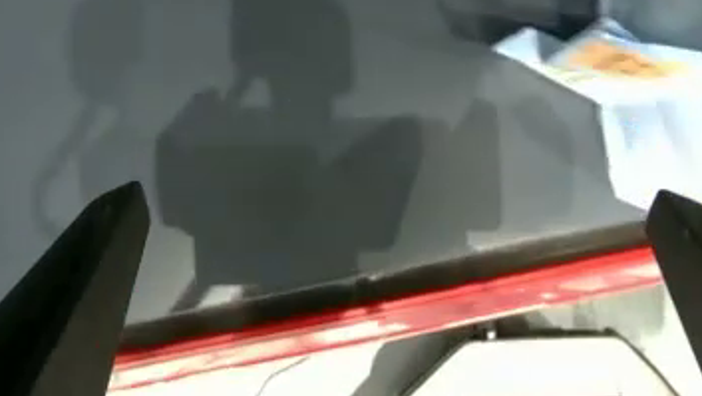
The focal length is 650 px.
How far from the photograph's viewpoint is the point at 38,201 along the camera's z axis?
0.210 metres

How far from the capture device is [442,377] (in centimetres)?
91.6

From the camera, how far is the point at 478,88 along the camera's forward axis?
21.7 centimetres

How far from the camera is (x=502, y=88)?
21.7cm

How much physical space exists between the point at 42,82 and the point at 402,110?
0.117 m

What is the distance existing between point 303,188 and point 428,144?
0.044 m

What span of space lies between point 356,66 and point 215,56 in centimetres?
4.6

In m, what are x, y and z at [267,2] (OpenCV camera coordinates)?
(-0.027, -0.063, 0.216)

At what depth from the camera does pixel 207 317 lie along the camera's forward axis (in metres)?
0.212

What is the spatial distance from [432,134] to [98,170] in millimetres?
109

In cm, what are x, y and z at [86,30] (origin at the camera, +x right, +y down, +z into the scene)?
(-8.6, -5.4, 21.3)

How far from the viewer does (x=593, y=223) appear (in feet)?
0.708

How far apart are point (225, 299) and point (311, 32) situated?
0.092 meters

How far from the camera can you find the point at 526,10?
0.718ft

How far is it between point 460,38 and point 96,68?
0.390 ft

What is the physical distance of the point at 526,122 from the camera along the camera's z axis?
0.712 ft

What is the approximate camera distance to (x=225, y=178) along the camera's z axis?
21.3 cm

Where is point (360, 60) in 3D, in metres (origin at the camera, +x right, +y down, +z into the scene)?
(0.003, -0.045, 0.216)
